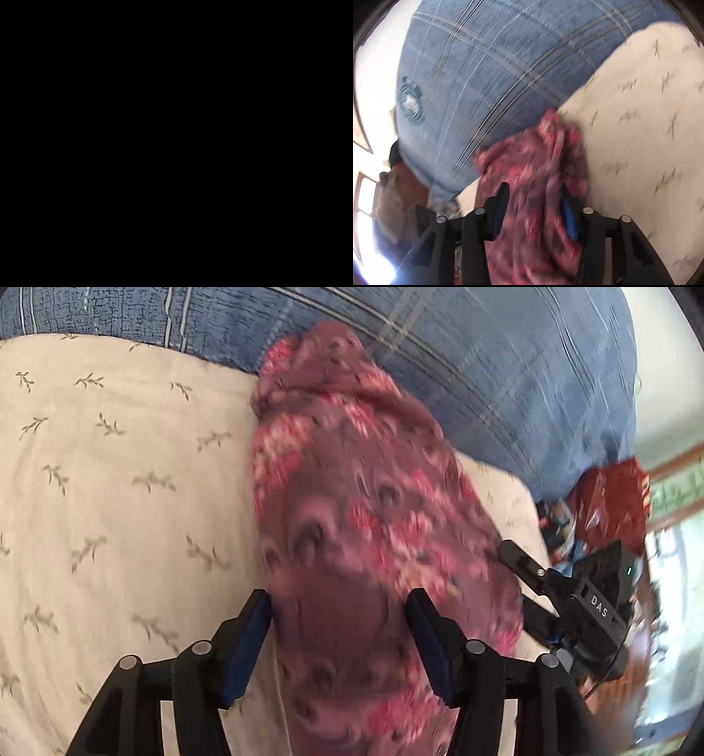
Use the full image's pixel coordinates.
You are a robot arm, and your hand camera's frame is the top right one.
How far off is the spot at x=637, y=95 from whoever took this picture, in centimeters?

10.2 cm

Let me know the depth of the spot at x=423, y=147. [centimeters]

34.4 cm

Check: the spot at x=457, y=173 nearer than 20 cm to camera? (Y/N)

N

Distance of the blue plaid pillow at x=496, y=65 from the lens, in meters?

0.163 m

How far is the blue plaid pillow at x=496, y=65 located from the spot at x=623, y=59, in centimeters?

17.4 cm

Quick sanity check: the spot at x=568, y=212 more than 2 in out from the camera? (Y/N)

Y

